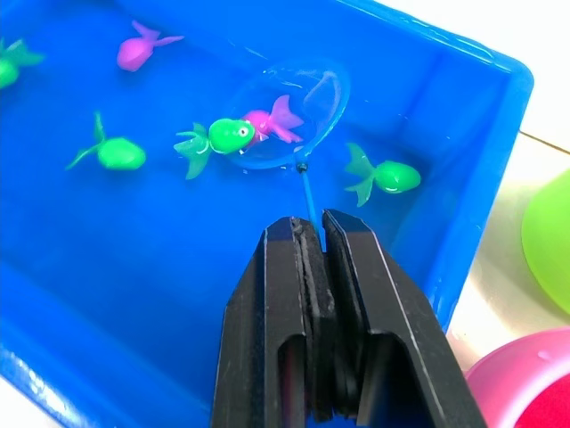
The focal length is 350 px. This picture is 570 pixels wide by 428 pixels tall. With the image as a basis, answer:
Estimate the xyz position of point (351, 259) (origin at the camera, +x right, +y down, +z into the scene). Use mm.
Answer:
(13, 9, 67)

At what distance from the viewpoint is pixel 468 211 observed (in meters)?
0.124

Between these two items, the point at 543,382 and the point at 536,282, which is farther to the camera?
the point at 536,282

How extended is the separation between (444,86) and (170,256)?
16.6cm

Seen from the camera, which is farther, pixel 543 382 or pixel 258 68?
pixel 258 68

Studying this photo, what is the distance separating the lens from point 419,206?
0.605 ft

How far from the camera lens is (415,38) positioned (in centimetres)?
17.1

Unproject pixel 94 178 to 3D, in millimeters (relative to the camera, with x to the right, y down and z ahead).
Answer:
(-105, -18, 190)

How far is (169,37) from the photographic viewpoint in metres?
0.234

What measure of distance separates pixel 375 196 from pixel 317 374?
0.465 feet

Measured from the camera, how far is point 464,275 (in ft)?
0.368

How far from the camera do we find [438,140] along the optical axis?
0.644 feet

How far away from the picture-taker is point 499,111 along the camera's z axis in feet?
0.491

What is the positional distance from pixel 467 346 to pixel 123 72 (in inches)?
10.22

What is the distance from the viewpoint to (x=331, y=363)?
6.2cm

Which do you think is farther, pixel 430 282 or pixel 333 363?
pixel 430 282

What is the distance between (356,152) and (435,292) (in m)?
0.110

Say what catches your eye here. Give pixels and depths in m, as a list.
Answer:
- pink bucket (525, 381): 0.103 m
